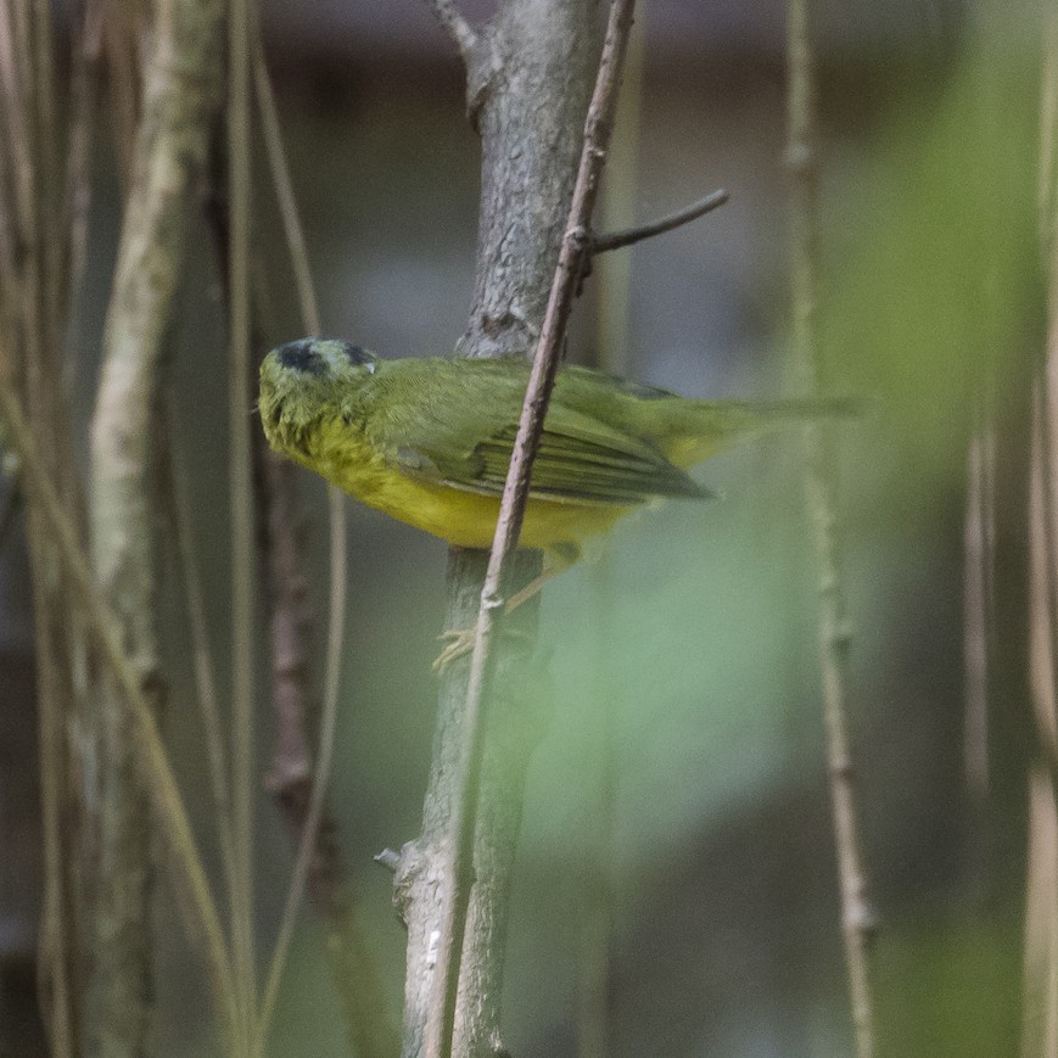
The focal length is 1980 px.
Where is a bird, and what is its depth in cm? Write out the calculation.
Position in the image: (472, 432)
Endpoints: (262, 424), (854, 410)
Size in pixels = √((854 − 262)² + (424 − 410)²) = 592 px
Actual size ≈ 10.2 cm
Depth = focal length × actual size / size in pixels = 1980 × 10.2 / 592 = 34.1 cm
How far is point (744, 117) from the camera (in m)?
0.423
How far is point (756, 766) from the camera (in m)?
0.426
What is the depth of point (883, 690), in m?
0.424
